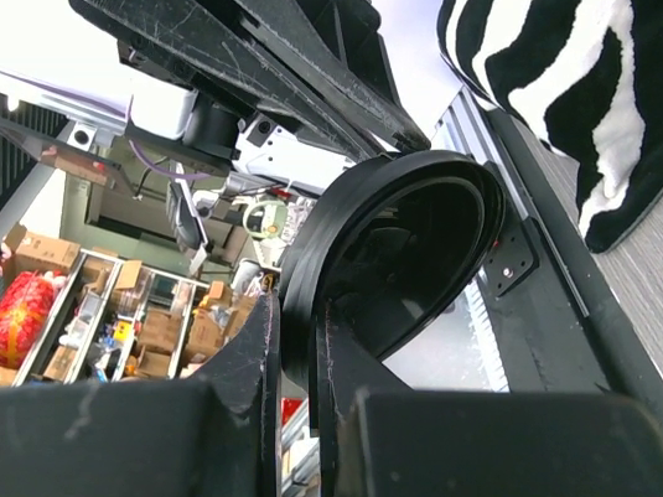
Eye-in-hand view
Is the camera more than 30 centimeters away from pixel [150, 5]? no
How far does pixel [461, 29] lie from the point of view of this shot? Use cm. 55.8 centimeters
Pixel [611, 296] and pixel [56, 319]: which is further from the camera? pixel [56, 319]
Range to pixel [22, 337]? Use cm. 360.0 centimeters
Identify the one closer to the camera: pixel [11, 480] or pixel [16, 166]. pixel [11, 480]
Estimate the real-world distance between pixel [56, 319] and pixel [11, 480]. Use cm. 444.8 centimeters
